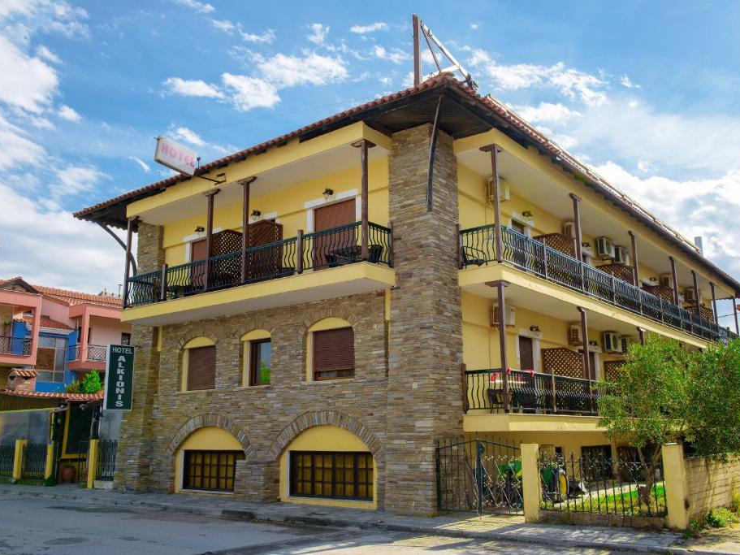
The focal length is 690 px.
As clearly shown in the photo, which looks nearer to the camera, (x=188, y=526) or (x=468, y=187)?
(x=188, y=526)

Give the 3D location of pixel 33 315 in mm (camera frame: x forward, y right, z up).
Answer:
(31992, -15494, -1757)

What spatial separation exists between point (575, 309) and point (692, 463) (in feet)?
21.9

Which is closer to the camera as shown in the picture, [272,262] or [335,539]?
[335,539]

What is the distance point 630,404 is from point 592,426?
4271mm

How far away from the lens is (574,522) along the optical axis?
426 inches

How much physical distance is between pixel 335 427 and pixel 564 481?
474 cm

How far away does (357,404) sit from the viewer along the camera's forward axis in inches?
555

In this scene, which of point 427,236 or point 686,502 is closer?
point 686,502

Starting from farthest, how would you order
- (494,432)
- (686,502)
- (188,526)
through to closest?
(494,432) → (188,526) → (686,502)

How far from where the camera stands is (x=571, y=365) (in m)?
17.5

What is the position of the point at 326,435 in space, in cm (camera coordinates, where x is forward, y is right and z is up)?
(1468, -91, -336)

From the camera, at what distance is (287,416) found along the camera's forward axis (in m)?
15.3

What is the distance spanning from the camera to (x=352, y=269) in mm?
13534

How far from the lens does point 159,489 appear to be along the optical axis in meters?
17.6

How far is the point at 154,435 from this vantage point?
59.5ft

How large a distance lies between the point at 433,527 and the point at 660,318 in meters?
12.9

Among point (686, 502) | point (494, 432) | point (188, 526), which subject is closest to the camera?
point (686, 502)

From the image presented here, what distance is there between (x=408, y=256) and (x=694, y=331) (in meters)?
14.7

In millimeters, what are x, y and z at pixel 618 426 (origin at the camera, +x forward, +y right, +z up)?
(11061, 3982, -2380)

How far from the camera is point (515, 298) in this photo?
51.6 ft

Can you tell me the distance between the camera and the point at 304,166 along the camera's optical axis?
1561 centimetres

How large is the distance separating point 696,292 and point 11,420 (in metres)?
23.6
